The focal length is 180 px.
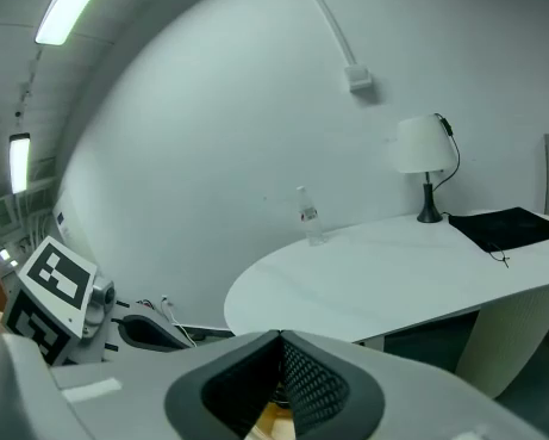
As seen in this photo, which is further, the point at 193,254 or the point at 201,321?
the point at 201,321

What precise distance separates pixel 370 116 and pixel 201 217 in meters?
0.929

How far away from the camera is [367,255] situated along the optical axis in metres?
0.480

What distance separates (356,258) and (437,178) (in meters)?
0.444

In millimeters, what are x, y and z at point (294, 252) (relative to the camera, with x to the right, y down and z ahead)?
(78, 124, 685)

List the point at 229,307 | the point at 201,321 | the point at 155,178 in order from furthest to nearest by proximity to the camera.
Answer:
1. the point at 201,321
2. the point at 155,178
3. the point at 229,307

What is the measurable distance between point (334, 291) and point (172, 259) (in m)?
1.161

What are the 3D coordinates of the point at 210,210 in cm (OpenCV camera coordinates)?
(-34.0, -5.5, 93.6)

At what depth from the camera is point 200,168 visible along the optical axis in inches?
34.90

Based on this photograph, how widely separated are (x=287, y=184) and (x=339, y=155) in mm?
245

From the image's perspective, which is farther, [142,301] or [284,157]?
[142,301]

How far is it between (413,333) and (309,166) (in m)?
1.117

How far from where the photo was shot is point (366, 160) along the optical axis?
2.143 feet

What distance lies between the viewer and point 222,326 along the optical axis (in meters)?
1.207

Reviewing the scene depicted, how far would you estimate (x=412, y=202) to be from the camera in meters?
0.627

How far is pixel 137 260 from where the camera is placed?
1.337 metres

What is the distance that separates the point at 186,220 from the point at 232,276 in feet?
1.404

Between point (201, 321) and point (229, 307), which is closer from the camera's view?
point (229, 307)

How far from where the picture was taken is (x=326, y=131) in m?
0.673

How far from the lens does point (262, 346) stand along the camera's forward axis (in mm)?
74

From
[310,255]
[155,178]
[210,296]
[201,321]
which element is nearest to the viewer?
[310,255]

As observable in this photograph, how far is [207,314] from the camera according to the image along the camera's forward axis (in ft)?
3.983

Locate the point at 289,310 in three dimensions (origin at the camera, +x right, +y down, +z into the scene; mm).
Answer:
(34, 205, 375)
